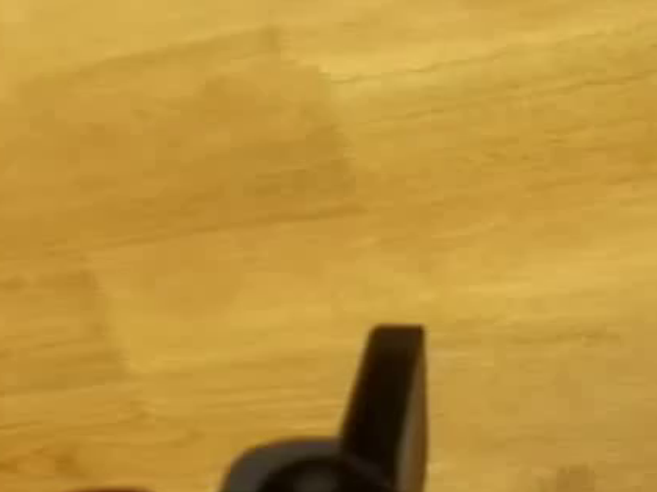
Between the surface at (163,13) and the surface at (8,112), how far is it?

0.101 m

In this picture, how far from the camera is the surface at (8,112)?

0.613 m

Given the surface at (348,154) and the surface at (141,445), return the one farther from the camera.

The surface at (141,445)

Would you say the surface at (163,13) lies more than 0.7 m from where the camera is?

No

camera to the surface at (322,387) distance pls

0.621 m

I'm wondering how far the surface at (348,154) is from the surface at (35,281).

0.190 m

